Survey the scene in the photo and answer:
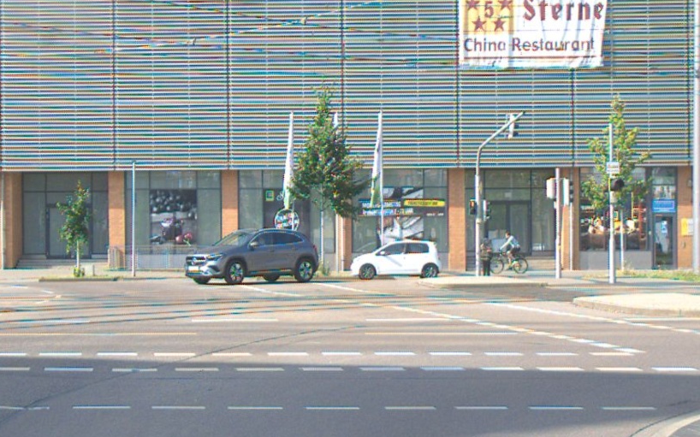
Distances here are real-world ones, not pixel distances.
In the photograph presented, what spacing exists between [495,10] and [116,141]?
18.6 metres

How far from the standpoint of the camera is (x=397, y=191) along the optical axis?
6541 cm

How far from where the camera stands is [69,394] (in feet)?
41.9

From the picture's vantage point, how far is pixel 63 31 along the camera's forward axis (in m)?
64.7

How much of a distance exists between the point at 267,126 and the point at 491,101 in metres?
10.6

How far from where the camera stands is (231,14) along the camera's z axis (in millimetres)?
64846

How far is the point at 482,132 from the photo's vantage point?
213 feet

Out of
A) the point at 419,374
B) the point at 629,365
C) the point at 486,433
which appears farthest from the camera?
the point at 629,365

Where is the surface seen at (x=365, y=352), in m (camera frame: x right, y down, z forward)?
(0.20, 1.57, 17.00)

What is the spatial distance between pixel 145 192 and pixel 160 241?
7.61 feet

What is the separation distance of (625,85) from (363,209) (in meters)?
13.4

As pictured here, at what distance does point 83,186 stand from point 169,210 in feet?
33.1

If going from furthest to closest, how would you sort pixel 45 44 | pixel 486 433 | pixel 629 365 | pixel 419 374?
pixel 45 44 > pixel 629 365 > pixel 419 374 > pixel 486 433

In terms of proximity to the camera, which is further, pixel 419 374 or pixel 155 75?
pixel 155 75

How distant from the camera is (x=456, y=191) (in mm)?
65465

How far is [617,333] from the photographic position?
66.4 ft

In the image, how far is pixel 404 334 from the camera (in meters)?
19.6

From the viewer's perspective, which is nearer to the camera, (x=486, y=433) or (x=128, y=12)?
(x=486, y=433)

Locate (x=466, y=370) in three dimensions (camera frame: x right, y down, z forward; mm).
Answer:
(1276, 1596, 15226)

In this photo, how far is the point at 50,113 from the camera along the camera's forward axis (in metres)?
64.6

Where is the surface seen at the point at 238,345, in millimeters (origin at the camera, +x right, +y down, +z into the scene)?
(-1454, 1572, 17923)

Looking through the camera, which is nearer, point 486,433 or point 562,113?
point 486,433

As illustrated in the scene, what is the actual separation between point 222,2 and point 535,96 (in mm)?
15220
